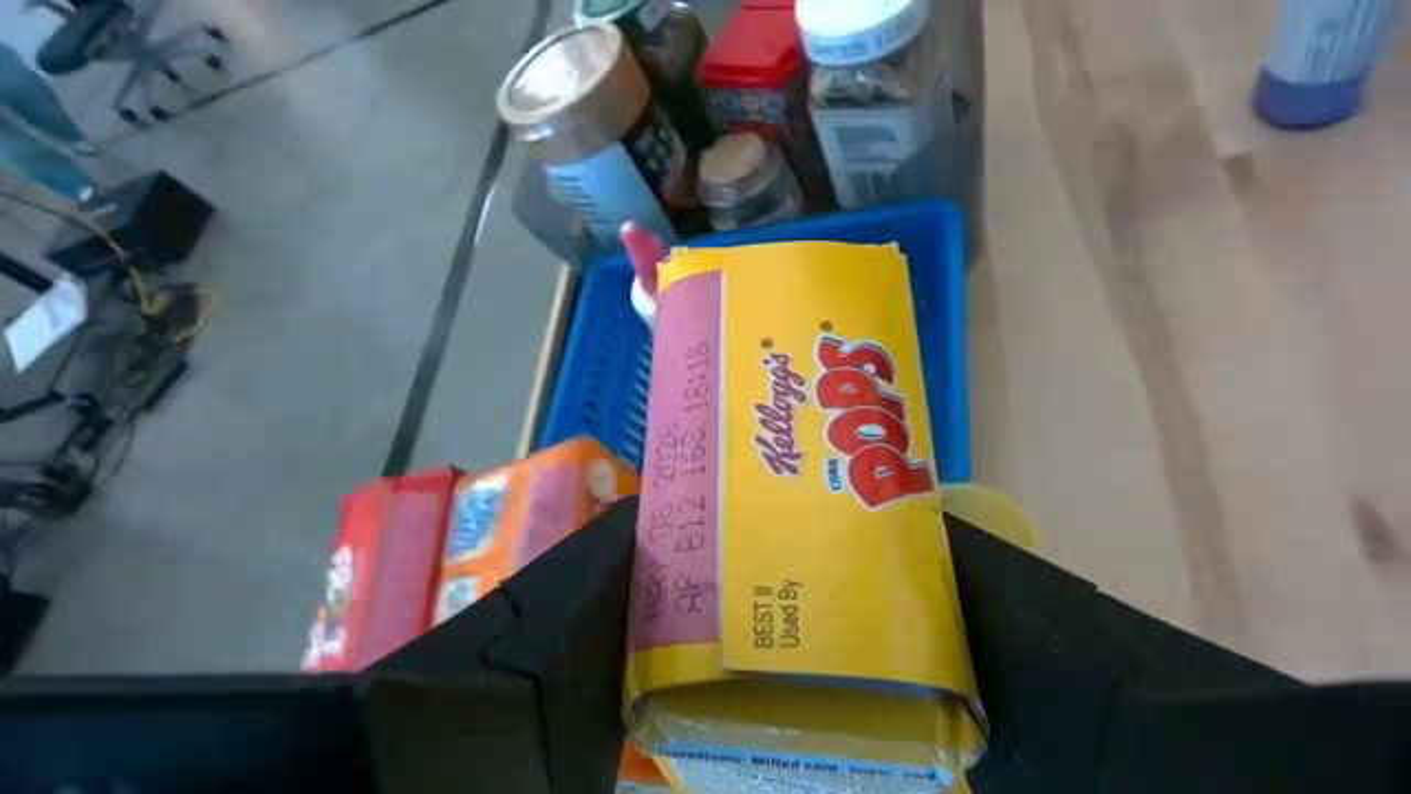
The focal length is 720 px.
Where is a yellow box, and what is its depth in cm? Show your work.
Position in the image: (794, 497)
Opposite edges: (638, 517), (942, 517)
Apparent span = 942 - 638 = 304 px
Physical span ≈ 3.8 cm
Depth = focal length * physical span / apparent span = 720 * 3.8 / 304 = 9.0 cm
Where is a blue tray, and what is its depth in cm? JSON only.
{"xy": [578, 356], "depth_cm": 28.9}
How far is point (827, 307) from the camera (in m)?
0.099
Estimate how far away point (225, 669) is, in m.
1.556
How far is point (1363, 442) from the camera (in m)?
0.215
